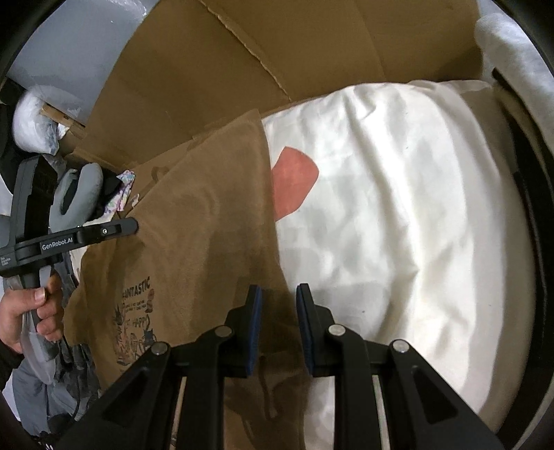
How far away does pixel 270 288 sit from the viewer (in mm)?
150

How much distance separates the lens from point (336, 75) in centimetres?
17.2

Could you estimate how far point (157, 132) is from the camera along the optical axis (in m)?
0.351

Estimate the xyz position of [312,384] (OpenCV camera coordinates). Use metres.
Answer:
(0.023, 0.104, 0.118)

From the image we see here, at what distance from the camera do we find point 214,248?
0.607 ft

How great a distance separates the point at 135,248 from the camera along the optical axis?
27.4 centimetres

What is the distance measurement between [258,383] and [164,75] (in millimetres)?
367

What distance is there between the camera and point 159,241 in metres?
0.236

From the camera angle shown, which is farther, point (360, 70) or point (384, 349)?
point (360, 70)

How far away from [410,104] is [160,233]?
0.299 meters

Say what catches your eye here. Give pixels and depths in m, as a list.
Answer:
- white cloth (398,208): 0.128 m

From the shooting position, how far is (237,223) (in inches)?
7.06

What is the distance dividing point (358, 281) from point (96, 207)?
639 mm

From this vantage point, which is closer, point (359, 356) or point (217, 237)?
point (359, 356)

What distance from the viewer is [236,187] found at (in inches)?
7.55

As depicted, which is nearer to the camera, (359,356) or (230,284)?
(359,356)

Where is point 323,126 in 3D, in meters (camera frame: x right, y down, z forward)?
(0.040, -0.097, 0.175)

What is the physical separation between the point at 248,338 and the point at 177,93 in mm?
326
